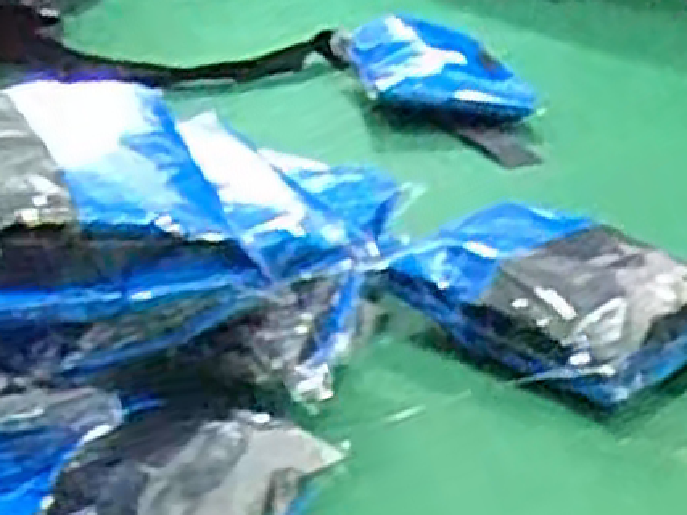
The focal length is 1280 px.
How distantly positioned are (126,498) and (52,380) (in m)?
0.127

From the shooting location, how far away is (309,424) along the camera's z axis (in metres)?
1.080

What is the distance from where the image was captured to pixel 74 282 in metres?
0.915

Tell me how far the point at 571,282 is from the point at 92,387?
1.718 feet

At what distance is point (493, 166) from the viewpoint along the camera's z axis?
197.3cm

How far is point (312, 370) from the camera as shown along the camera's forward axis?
110.7 cm

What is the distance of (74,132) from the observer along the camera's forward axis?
1078 millimetres

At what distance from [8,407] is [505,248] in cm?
57.8

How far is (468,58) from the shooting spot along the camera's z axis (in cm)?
201.6

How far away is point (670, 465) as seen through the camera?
43.71 inches

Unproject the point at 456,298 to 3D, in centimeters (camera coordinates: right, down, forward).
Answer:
(11.1, 4.0, 126.9)

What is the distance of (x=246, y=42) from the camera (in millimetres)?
2923

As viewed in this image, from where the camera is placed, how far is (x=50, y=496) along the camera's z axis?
874mm

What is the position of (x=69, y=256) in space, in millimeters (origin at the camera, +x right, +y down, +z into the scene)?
(-194, -1, 910)

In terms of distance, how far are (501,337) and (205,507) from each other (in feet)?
1.424

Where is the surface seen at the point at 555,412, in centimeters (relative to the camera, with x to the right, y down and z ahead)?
(19.5, 14.2, 118.6)
